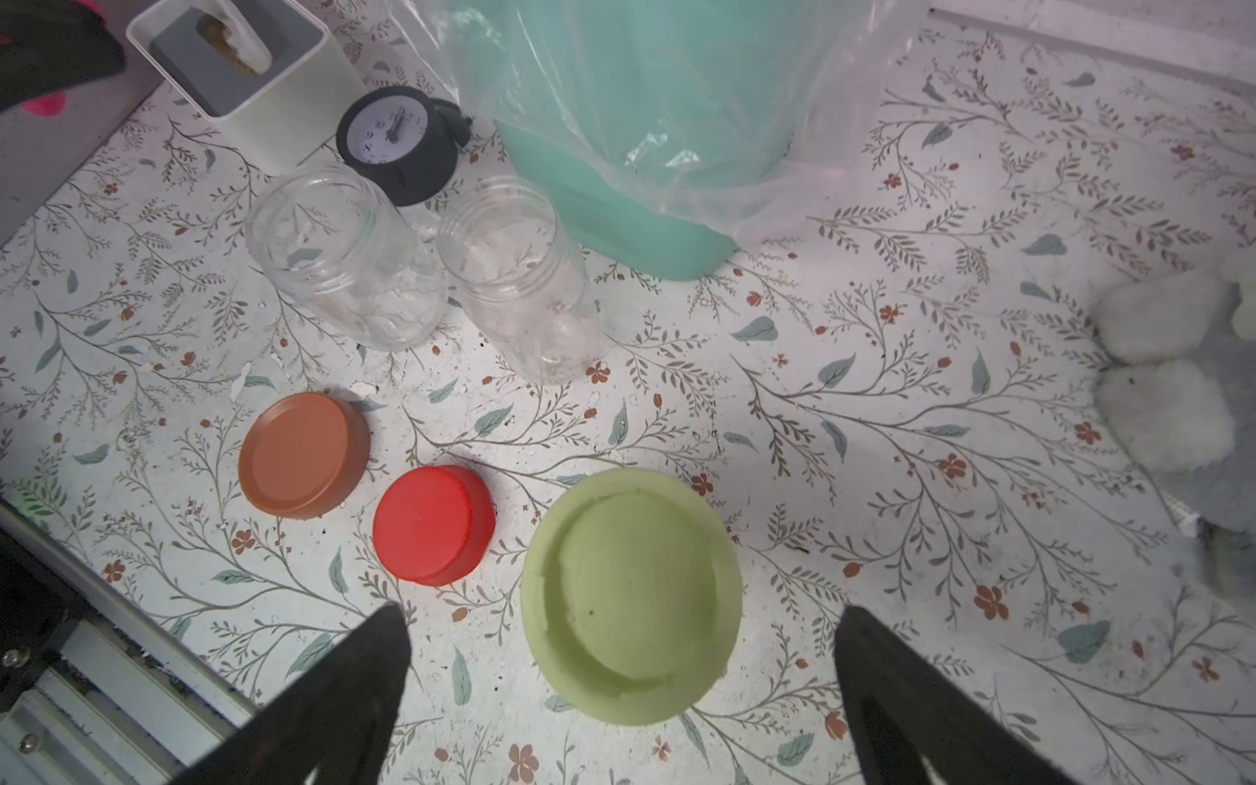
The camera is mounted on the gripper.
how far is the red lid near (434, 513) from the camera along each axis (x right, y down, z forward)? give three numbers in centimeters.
[-11.9, 7.6, 27.6]

